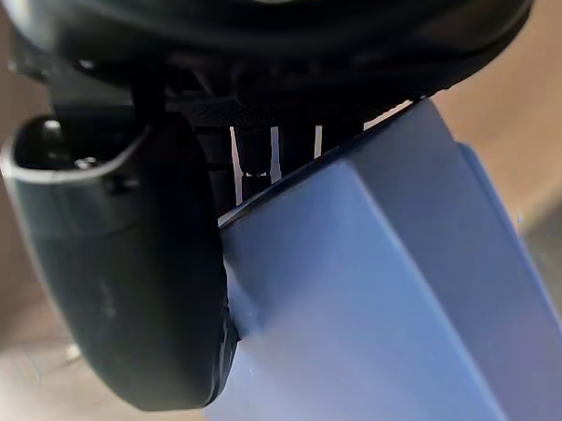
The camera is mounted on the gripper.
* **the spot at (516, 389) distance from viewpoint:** 0.081 metres
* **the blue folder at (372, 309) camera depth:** 0.068 metres
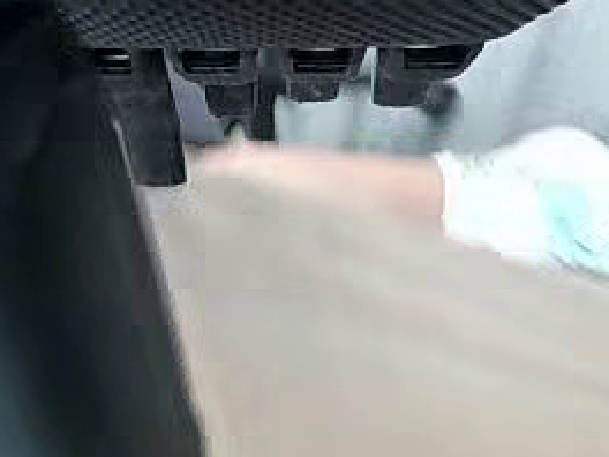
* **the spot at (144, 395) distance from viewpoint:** 0.070 metres
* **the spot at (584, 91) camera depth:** 0.789 metres
